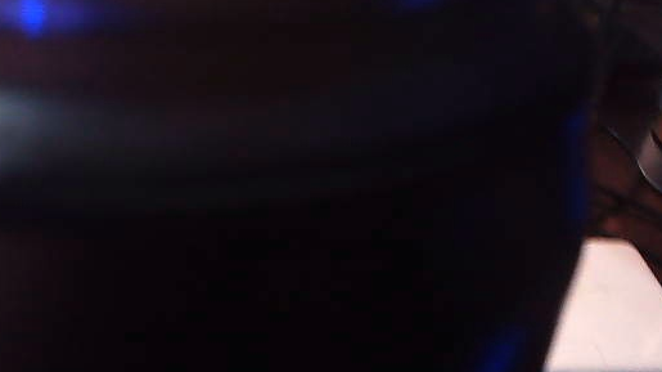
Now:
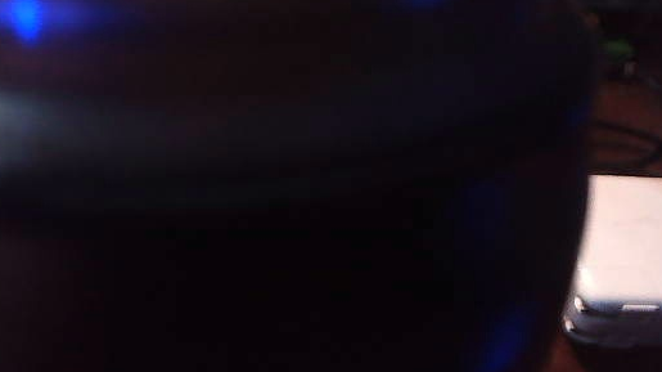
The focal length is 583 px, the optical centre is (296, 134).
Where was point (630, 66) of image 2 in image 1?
[593, 114]
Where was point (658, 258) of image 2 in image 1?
[609, 328]
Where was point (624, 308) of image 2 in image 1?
out of view
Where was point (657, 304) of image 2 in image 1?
out of view
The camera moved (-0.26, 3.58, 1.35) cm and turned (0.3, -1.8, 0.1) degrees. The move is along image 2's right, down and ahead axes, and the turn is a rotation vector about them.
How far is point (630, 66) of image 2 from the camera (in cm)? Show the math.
Same point in image 1: (593, 114)
Lens distortion: small
With the camera's turn undone = (593, 114) rotated by (-0.3, 1.8, -0.1) degrees = (616, 116)
Disparity in y = 116 - 66 = 50 px
Pixels from centre = 116 - 134 = -18 px
Depth = (focal length * move down - pixels from centre * move ahead) / disparity = (583 * 3.58 - (-18) * 1.35) / 50 = (2087.14 - (-24.3)) / 50 = 2111.44 / 50 = 42.2 cm
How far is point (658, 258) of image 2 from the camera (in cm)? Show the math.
Same point in image 1: (609, 328)
Lens distortion: small
With the camera's turn undone = (609, 328) rotated by (-0.3, 1.8, -0.1) degrees = (634, 334)
Disparity in y = 334 - 258 = 76 px
Pixels from centre = 334 - 134 = 200 px
Depth = (focal length * move down - pixels from centre * move ahead) / disparity = (583 * 3.58 - 200 * 1.35) / 76 = (2087.14 - 270) / 76 = 1817.14 / 76 = 23.9 cm
